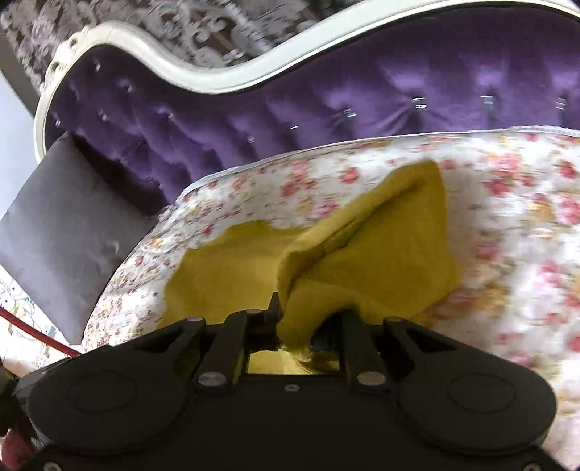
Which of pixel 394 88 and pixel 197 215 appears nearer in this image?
pixel 394 88

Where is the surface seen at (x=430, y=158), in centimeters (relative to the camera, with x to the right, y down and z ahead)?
(14.5, -8.5, 25.2)

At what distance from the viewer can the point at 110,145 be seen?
513 mm

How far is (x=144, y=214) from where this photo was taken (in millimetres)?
555

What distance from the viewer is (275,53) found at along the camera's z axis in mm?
332

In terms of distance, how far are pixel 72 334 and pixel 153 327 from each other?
345 mm

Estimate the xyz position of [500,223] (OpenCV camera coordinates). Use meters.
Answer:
(0.170, -0.013, 0.174)

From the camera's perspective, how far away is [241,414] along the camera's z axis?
0.046 metres

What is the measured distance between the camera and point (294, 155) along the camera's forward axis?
0.380m

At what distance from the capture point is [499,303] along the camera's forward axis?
5.51 inches

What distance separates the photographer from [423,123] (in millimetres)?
273

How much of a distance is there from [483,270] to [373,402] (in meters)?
0.167

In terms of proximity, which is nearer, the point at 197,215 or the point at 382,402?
the point at 382,402

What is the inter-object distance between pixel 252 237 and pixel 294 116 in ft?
0.634

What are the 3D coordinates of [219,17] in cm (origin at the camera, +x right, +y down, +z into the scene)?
(-12.3, -36.8, 32.7)

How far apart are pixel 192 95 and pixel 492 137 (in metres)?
0.494

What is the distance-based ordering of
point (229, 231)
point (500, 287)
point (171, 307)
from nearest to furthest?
point (500, 287) < point (171, 307) < point (229, 231)

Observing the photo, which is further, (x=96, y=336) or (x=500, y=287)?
(x=96, y=336)

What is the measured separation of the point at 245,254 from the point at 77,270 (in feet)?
1.430

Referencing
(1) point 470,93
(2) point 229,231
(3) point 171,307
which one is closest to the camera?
(1) point 470,93

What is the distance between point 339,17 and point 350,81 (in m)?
0.091

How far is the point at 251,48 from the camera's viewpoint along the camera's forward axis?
37.8cm

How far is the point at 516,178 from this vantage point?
7.23 inches
